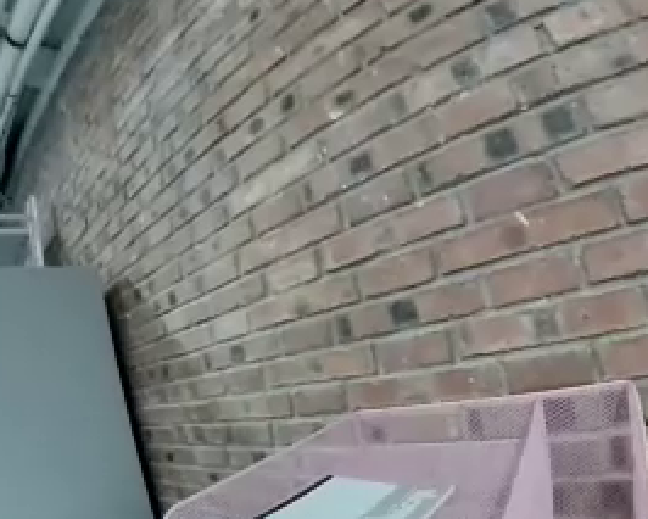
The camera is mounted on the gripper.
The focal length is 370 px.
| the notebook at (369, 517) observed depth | 24.3 centimeters. |
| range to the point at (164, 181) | 85.6 centimeters. |
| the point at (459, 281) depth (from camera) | 49.5 centimeters. |
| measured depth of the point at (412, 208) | 53.6 centimeters. |
